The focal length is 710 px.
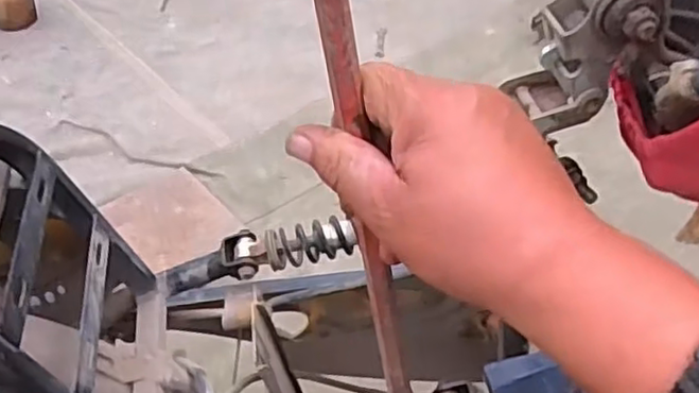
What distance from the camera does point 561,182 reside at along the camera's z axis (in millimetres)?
291

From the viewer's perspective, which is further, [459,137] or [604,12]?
[604,12]

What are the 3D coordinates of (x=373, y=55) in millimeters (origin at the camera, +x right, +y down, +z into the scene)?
(52, -307, 1554)

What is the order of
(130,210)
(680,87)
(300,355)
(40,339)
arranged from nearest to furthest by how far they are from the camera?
(680,87), (40,339), (300,355), (130,210)

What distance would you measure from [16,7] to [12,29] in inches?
1.89

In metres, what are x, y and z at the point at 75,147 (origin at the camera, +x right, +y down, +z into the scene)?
(-0.514, -0.093, 1.291)

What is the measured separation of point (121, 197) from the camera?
1.202 metres

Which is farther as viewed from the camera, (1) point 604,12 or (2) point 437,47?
(2) point 437,47

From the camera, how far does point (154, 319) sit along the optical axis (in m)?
0.545

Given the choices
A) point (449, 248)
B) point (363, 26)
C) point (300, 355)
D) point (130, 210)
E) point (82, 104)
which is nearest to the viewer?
point (449, 248)

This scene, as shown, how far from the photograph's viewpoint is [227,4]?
1682 mm

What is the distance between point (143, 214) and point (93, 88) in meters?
0.385

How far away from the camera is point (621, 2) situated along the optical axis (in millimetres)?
324

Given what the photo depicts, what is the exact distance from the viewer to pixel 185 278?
22.14 inches

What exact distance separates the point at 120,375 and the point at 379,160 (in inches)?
12.43

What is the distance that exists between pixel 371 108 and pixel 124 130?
1133mm

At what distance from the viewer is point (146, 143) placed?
1320 millimetres

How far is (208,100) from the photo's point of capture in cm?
143.9

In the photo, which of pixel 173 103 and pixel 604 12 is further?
pixel 173 103

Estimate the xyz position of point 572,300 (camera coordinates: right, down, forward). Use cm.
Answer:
(7.6, 3.5, 24.8)

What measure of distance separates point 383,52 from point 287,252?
3.547 feet

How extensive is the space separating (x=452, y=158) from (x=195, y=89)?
4.168 feet

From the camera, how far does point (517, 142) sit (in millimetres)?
277
